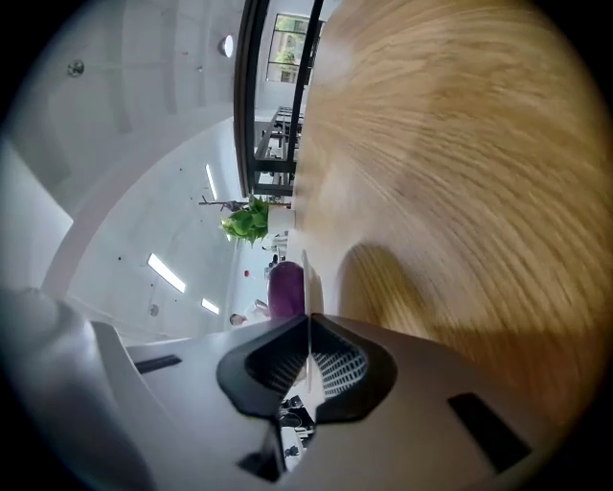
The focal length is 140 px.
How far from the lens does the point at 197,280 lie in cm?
406.7

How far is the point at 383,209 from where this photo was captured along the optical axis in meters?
0.095

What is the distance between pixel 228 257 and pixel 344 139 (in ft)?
23.682

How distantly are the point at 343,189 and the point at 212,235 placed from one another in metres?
6.538

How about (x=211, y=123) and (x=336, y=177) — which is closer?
(x=336, y=177)

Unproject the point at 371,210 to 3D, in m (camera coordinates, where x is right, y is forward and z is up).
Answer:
(0.050, 0.108, 0.028)

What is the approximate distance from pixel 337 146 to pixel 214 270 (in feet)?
21.828

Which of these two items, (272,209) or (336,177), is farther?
(272,209)

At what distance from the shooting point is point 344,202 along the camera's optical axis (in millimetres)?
152

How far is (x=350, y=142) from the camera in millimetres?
131

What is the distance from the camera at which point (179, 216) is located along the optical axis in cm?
316.7

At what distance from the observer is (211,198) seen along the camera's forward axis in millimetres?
4976

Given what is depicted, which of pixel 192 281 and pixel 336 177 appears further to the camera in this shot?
pixel 192 281

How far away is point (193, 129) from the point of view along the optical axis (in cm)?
151.3

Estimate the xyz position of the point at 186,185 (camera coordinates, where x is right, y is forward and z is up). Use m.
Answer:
(-3.577, 3.314, 1.748)

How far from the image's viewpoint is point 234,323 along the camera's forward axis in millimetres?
2304

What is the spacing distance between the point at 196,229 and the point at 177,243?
3.765 feet

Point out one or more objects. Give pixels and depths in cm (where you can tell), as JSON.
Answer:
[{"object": "plant", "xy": [248, 222], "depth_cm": 44.8}, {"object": "eggplant", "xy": [284, 287]}]
